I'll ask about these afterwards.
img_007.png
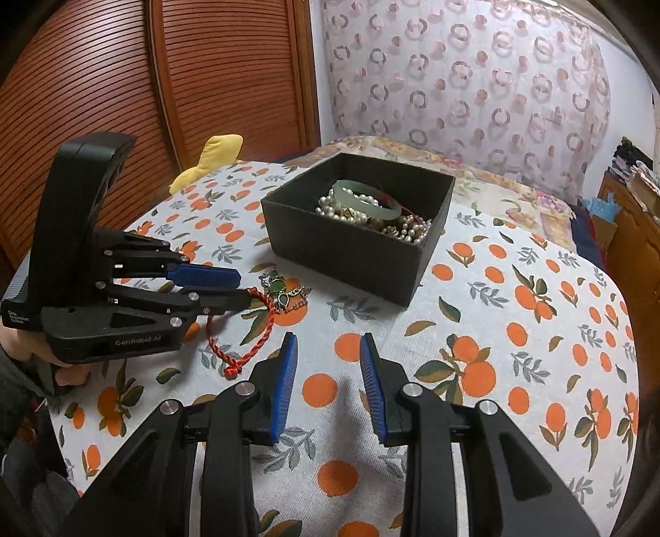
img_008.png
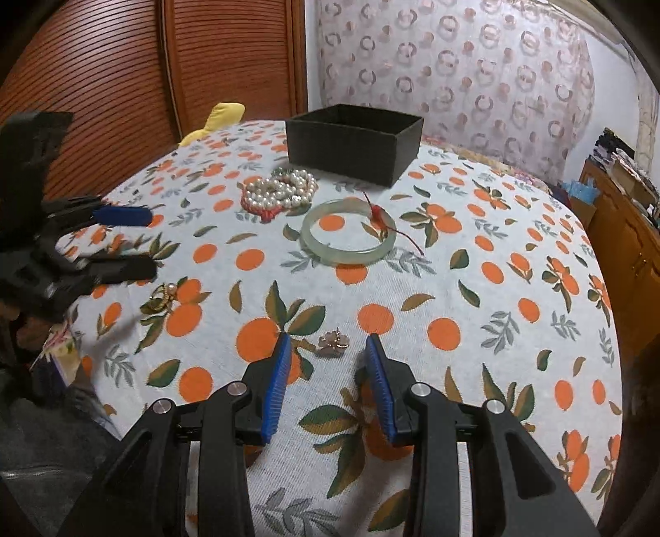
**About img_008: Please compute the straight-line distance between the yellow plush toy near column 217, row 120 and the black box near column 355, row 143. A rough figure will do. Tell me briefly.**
Around 22 inches.

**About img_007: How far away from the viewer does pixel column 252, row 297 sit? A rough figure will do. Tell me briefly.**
It's about 8 inches away.

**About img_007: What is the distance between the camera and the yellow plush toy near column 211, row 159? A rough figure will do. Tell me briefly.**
The yellow plush toy near column 211, row 159 sits about 21 inches away.

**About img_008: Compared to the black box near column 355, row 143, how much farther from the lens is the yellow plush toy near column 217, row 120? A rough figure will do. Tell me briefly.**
13 inches more distance.

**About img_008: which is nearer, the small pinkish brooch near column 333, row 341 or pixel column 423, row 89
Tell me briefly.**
Going with the small pinkish brooch near column 333, row 341.

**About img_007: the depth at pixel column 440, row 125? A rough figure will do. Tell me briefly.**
About 62 inches from the camera.

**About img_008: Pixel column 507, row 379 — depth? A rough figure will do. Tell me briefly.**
Pixel column 507, row 379 sits about 4 inches away.

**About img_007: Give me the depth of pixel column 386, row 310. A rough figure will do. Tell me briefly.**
It's roughly 7 inches from the lens.

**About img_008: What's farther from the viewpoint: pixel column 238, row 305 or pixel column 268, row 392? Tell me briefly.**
Farther: pixel column 238, row 305

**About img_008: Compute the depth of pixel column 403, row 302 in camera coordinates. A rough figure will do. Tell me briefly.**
It's about 6 inches away.

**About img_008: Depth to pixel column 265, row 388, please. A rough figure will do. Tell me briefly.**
Roughly 3 inches.

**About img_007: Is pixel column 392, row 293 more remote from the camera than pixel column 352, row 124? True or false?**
False.

